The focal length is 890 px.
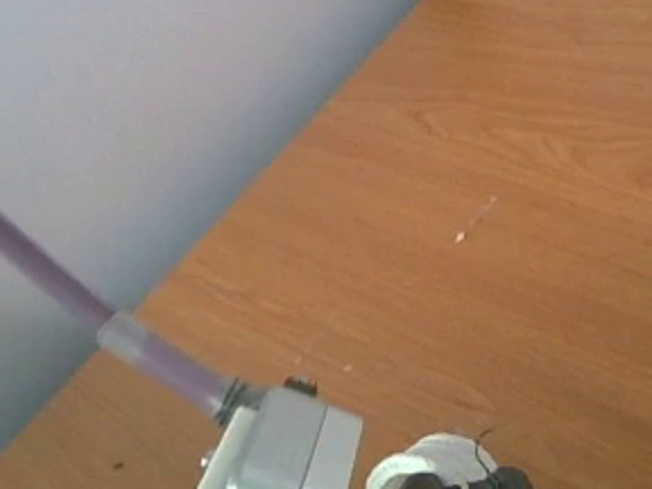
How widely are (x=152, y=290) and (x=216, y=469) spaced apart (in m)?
0.579

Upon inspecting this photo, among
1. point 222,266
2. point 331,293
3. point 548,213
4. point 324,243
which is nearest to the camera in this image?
point 548,213

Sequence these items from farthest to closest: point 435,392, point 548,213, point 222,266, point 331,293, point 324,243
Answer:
point 222,266
point 324,243
point 331,293
point 548,213
point 435,392

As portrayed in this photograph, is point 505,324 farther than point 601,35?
No

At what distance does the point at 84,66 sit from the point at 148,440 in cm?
27.8

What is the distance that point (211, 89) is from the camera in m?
0.742

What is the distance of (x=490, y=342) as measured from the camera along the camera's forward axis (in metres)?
0.490

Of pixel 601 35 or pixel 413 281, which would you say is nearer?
pixel 413 281

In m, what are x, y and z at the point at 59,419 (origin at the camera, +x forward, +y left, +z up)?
(0.648, 0.180, -0.120)

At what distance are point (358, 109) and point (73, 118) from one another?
21.4 centimetres

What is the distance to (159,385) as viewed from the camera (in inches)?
24.22

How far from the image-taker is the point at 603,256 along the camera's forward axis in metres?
0.485

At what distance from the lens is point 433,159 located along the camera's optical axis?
24.43 inches

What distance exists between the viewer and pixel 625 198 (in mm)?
503

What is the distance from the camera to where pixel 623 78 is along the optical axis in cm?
57.1

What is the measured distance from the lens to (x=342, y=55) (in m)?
0.810

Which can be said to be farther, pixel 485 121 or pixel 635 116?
pixel 485 121

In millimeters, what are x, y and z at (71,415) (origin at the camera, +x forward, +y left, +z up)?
(644, 172, -116)

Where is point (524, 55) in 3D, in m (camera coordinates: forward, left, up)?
(0.644, -0.148, 0.141)

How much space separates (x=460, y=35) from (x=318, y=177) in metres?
0.167

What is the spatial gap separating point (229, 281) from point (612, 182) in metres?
0.281

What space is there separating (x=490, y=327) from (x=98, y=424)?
0.923 ft

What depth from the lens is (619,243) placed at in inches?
19.11
